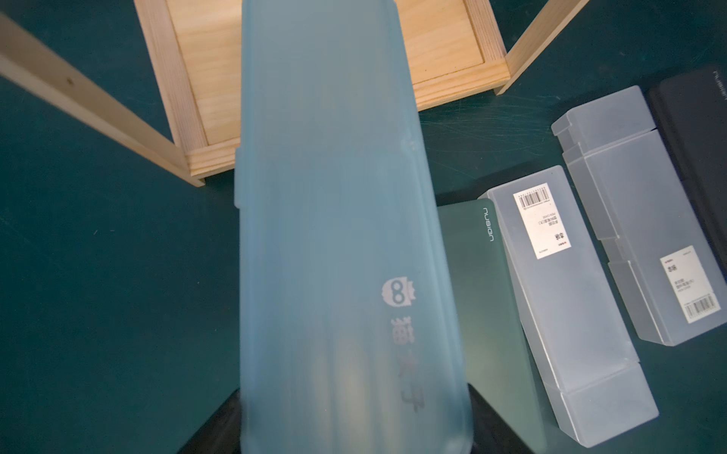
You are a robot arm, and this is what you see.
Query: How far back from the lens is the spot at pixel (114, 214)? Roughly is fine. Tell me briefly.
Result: The spot at pixel (114, 214) sits about 22 cm away.
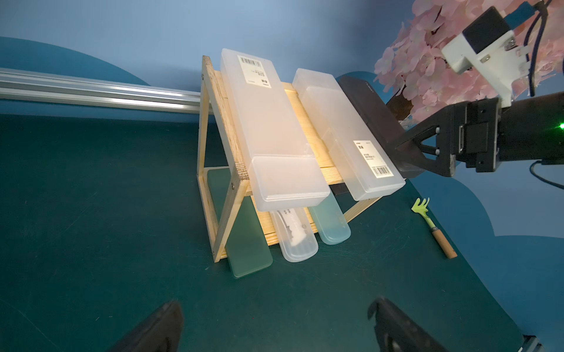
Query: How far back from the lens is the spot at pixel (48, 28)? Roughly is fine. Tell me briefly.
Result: The spot at pixel (48, 28) sits about 30 cm away.
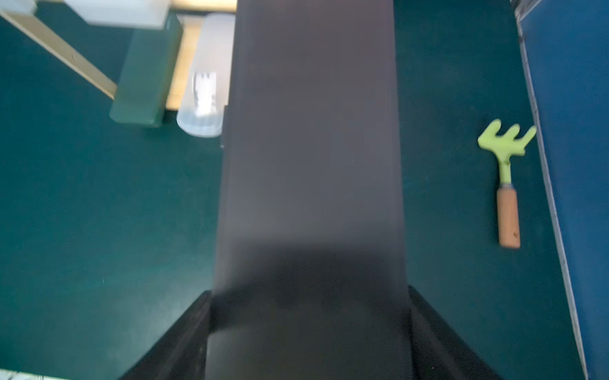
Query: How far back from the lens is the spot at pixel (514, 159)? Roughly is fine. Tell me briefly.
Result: The spot at pixel (514, 159) sits about 41 cm away.
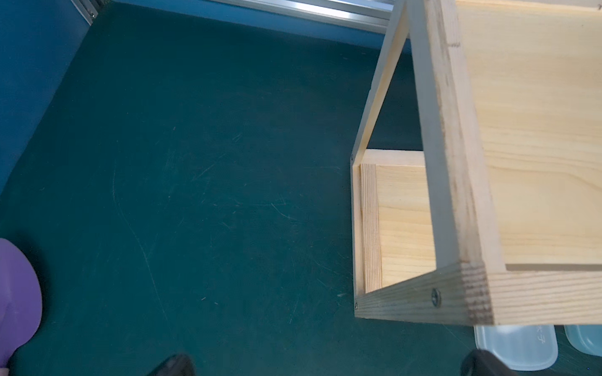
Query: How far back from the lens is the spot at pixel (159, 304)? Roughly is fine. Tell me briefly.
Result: The spot at pixel (159, 304) sits about 31 cm away.
